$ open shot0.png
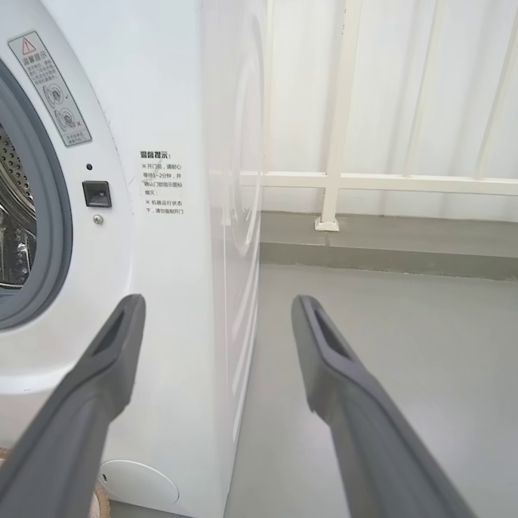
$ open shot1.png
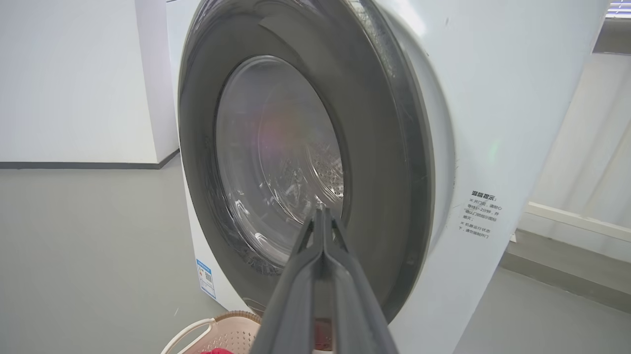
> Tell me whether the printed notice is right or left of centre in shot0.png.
left
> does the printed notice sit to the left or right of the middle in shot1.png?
right
